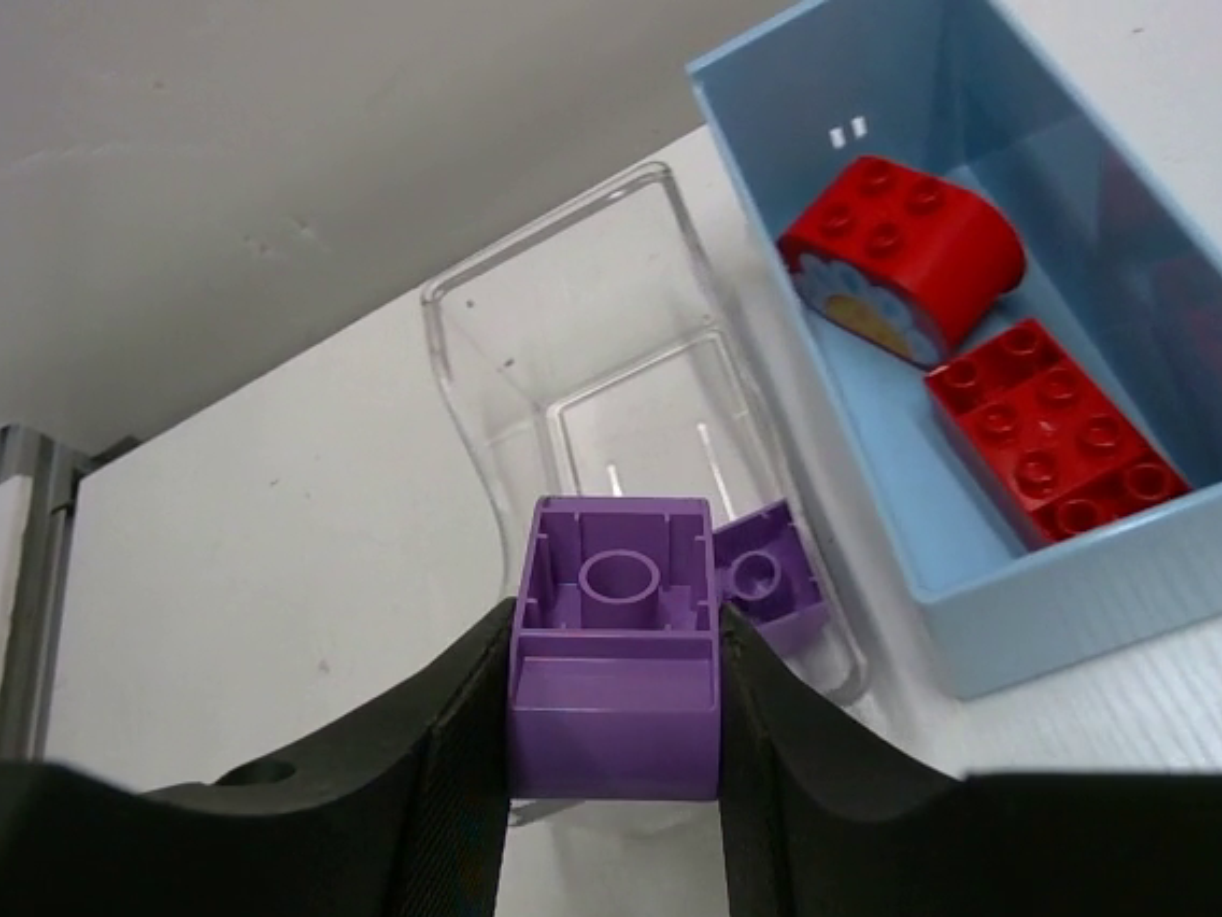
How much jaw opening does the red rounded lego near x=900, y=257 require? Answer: 56 mm
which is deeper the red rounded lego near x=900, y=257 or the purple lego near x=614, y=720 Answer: the red rounded lego
